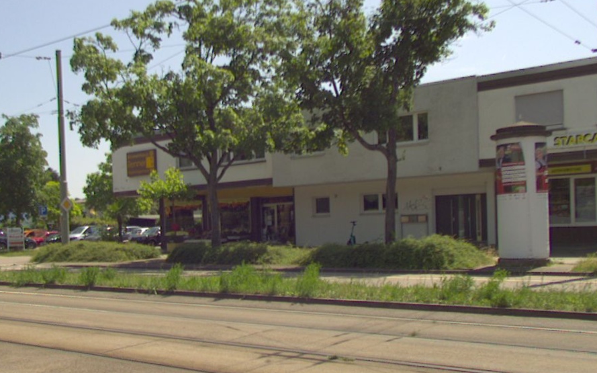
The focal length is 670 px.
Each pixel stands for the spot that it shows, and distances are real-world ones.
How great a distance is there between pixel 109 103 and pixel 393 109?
10921 mm

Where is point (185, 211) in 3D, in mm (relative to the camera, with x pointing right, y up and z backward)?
(-6817, -1446, -39746)

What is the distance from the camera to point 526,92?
91.2 feet

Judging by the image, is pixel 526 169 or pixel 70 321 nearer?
pixel 70 321

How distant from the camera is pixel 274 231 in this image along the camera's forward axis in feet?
120

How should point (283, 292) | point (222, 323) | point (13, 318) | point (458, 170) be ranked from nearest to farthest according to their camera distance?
point (222, 323), point (13, 318), point (283, 292), point (458, 170)

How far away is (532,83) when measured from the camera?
2777 centimetres

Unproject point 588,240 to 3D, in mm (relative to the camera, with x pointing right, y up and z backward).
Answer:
(11229, -2139, -28331)

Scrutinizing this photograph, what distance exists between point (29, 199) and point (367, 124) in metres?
31.4

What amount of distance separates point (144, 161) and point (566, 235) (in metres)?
22.3

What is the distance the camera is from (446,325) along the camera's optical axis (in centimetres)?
975

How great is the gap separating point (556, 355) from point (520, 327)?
2276 mm

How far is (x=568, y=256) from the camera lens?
2449 centimetres

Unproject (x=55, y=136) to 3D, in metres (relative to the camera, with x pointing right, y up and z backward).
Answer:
(-12.26, 2.51, -32.74)

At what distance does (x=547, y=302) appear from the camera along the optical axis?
1068 centimetres

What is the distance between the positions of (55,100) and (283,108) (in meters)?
12.4

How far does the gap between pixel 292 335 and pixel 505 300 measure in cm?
360

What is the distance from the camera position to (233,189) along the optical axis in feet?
117

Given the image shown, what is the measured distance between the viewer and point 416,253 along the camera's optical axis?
21851 millimetres

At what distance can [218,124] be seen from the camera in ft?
95.8

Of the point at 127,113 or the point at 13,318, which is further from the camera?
the point at 127,113

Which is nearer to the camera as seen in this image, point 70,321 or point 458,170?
point 70,321

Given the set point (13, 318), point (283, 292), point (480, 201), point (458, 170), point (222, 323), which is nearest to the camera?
point (222, 323)
